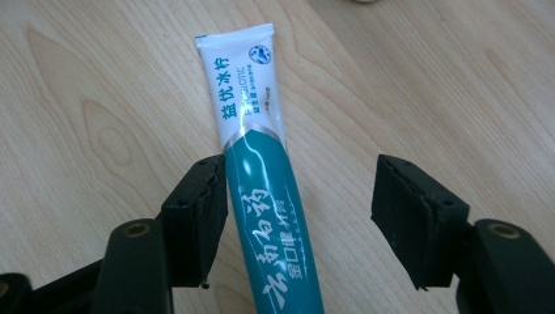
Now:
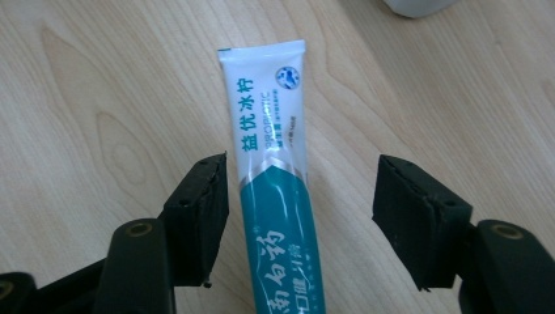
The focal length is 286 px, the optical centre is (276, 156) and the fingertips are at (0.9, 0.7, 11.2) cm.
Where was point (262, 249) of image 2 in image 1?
[248, 207]
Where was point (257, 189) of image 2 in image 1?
[238, 152]
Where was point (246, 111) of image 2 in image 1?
[224, 85]
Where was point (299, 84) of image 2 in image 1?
[270, 60]
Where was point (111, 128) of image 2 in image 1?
[97, 115]
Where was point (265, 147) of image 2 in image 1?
[243, 113]
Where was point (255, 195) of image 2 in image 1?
[237, 158]
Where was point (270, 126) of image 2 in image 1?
[246, 95]
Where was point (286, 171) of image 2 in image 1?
[264, 134]
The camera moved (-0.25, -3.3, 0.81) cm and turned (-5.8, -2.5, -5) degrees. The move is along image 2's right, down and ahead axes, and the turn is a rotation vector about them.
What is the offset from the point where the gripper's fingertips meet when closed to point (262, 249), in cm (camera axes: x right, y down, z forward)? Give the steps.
Match in image 1: (248, 207)
Lens distortion: small
With the camera's turn undone = (248, 207) rotated by (5.8, 2.5, 5) degrees = (258, 175)
Parallax in y = 175 - 249 = -74 px
Pixels from centre = 175 - 156 = 19 px
Depth = (focal length * move down - pixels from centre * move ahead) / parallax = (286 * (-3.3) - 19 * 0.81) / (-74) = (-943.8 - 15.39) / (-74) = -959.19 / (-74) = 13.0 cm
Right of the camera = (x - centre x) * depth / focal length = (262 - 276) * 13.0 / 286 = -0.6 cm
Down from the camera = (y - centre y) * depth / focal length = (249 - 156) * 13.0 / 286 = 4.2 cm
From the fingertips = (right, down, depth) - fingertips = (-0.6, 4.2, 13.0) - (0.9, 0.7, 11.2) = (-1.5, 3.5, 1.8) cm
Between the fingers? no
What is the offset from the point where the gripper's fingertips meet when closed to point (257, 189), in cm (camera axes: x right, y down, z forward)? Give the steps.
Match in image 1: (238, 152)
Lens distortion: small
With the camera's turn undone = (238, 152) rotated by (5.8, 2.5, 5) degrees = (252, 120)
Parallax in y = 120 - 189 = -69 px
Pixels from centre = 120 - 156 = -36 px
Depth = (focal length * move down - pixels from centre * move ahead) / parallax = (286 * (-3.3) - (-36) * 0.81) / (-69) = (-943.8 - (-29.16)) / (-69) = -914.64 / (-69) = 13.3 cm
Right of the camera = (x - centre x) * depth / focal length = (257 - 276) * 13.3 / 286 = -0.9 cm
Down from the camera = (y - centre y) * depth / focal length = (189 - 156) * 13.3 / 286 = 1.5 cm
From the fingertips = (right, down, depth) - fingertips = (-0.9, 1.5, 13.3) - (0.9, 0.7, 11.2) = (-1.8, 0.8, 2.1) cm
Between the fingers? no
